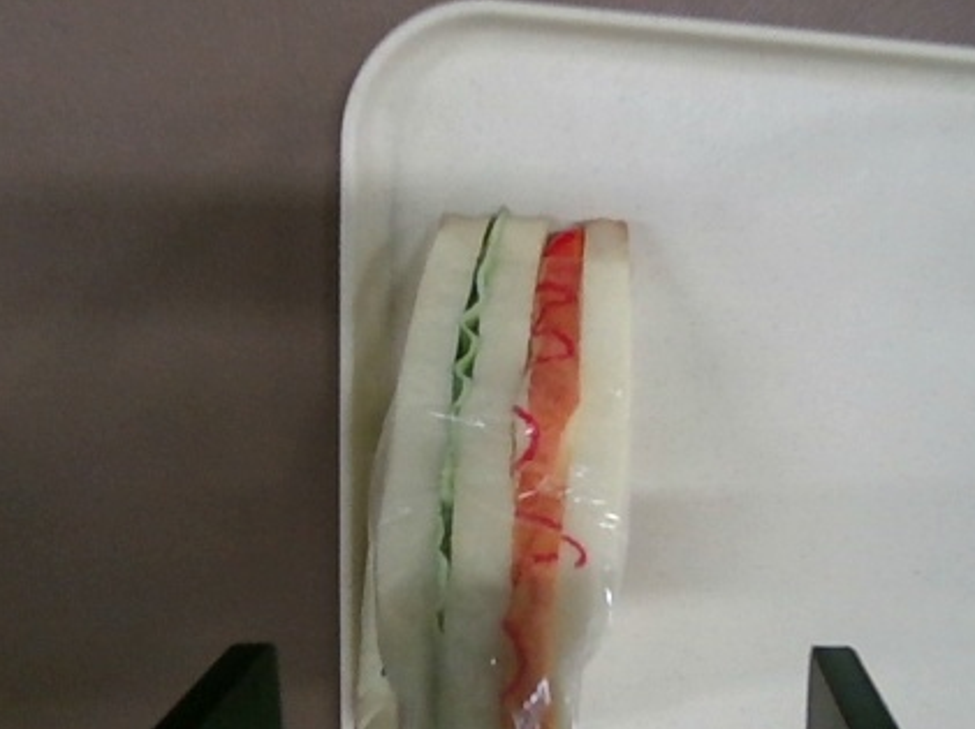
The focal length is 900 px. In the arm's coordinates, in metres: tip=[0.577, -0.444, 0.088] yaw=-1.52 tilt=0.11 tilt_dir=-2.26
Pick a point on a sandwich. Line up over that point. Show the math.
Sandwich: at (501, 545)
Where the gripper would land: (550, 654)
Gap right in the picture ≈ -0.009 m
Gap up in the picture ≈ 0.015 m
Picture right, in the arm's axes = (cos(yaw), sin(yaw)) = (cos(-1.52), sin(-1.52)) = (0.051, -0.999)
Picture up, in the arm's axes = (-sin(yaw), cos(yaw)) = (0.999, 0.051)
Move = gap right × picture right + gap up × picture up = -0.009 × (0.051, -0.999) + 0.015 × (0.999, 0.051) = (0.015, 0.010) m
Goal = tip + move = (0.577, -0.444) + (0.015, 0.010) = (0.592, -0.434) m
Distance to move = √(0.015² + 0.010²) = 0.018 m
Lined up before moving (within 0.02 m)? 0.018 < 0.02, so yes
